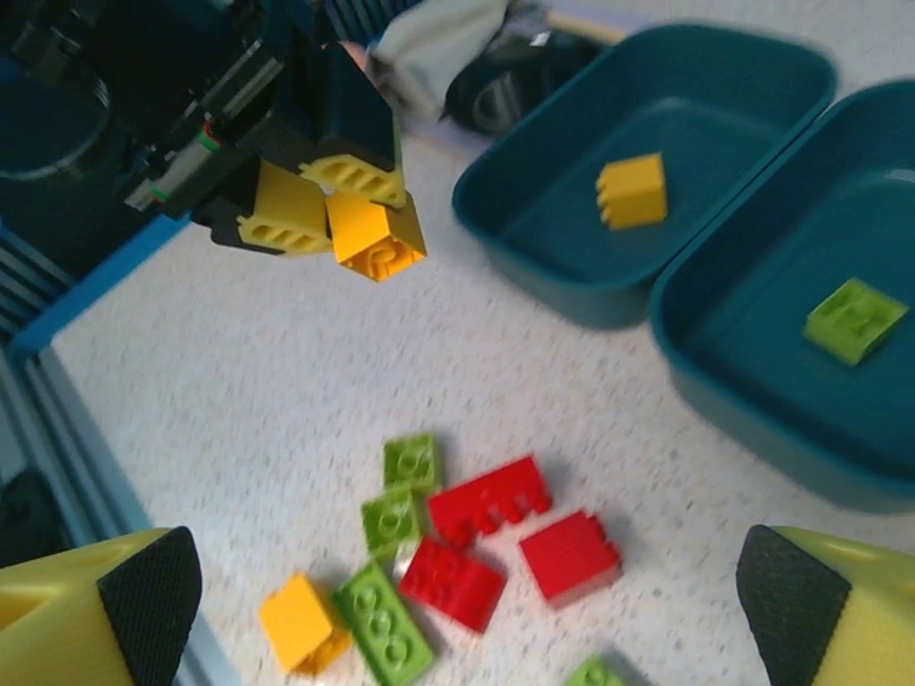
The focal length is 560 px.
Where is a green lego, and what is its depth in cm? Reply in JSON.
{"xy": [398, 653], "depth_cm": 28.7}
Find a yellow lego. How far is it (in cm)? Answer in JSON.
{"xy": [631, 185], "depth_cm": 38.2}
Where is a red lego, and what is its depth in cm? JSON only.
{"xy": [574, 560], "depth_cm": 26.6}
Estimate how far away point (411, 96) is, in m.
0.56
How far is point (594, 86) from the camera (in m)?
0.43
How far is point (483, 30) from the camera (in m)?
0.60
